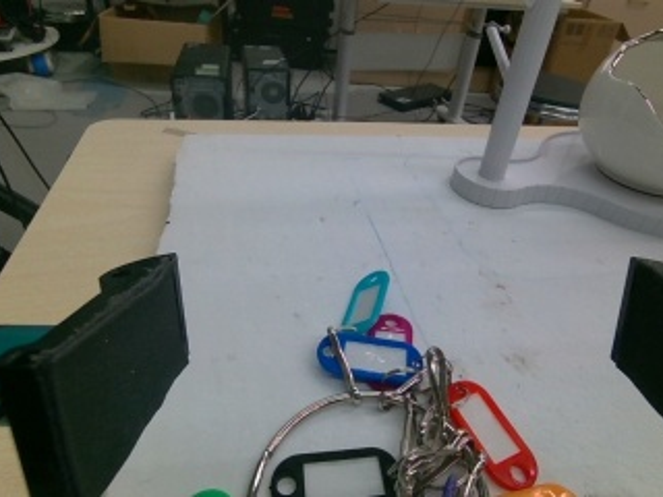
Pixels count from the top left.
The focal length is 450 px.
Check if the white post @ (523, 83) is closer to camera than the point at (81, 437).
no
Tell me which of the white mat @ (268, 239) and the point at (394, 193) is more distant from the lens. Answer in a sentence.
Of the white mat @ (268, 239) and the point at (394, 193), the more distant from the viewpoint is the point at (394, 193).
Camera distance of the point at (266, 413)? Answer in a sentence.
The camera sees the point at (266, 413) at a depth of 18.7 centimetres.
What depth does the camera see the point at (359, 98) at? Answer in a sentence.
Along the camera's viewing axis, the point at (359, 98) is 236.0 centimetres out.
